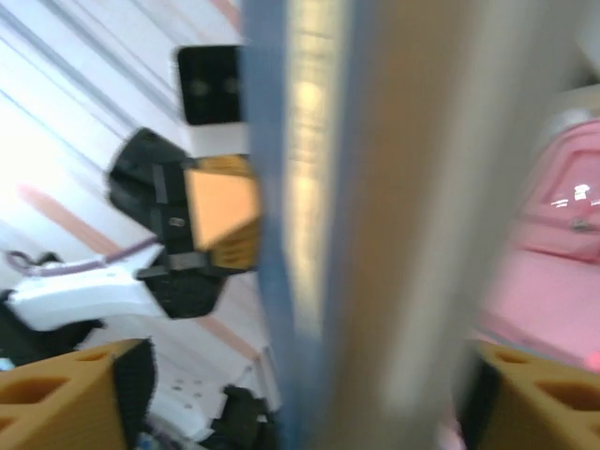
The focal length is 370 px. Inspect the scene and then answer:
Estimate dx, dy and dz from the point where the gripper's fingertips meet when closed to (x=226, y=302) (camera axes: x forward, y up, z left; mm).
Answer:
(699, -134, 164)

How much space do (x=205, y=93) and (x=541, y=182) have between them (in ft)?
1.430

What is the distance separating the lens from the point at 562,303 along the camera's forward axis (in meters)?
0.323

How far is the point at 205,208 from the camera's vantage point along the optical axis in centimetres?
14.7

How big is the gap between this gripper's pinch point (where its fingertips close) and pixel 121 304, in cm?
29.7

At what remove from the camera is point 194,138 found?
0.191 metres

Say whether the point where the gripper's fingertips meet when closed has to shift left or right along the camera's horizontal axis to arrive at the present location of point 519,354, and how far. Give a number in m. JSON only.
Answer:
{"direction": "right", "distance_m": 0.047}

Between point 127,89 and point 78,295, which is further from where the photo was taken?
point 127,89

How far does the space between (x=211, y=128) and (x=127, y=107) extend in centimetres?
62.4

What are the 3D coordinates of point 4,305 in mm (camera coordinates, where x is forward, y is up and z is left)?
(365, -82, 300)

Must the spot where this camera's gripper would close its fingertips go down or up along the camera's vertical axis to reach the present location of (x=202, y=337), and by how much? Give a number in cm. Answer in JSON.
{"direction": "down", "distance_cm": 21.1}

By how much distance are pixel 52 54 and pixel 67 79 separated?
0.155 ft

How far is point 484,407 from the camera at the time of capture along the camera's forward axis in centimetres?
7.7

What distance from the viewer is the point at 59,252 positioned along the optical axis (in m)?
0.731

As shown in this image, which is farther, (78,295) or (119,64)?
(119,64)

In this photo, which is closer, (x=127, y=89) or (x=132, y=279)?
(x=132, y=279)

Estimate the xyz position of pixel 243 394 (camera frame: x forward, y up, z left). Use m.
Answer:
(0.576, -0.269, 0.092)

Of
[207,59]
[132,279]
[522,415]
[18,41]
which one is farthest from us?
[18,41]

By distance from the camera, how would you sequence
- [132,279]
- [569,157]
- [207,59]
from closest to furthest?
[207,59] < [132,279] < [569,157]

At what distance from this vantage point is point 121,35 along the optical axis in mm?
689

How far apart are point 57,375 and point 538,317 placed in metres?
0.371

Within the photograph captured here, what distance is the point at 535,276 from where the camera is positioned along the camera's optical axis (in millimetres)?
366

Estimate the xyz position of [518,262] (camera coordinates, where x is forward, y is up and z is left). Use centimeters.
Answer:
(39.4, -4.1, -23.5)

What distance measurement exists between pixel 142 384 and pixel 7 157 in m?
0.807

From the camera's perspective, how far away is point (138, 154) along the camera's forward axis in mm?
262

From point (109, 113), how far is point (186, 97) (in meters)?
0.632

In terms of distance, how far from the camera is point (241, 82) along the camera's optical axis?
0.188 metres
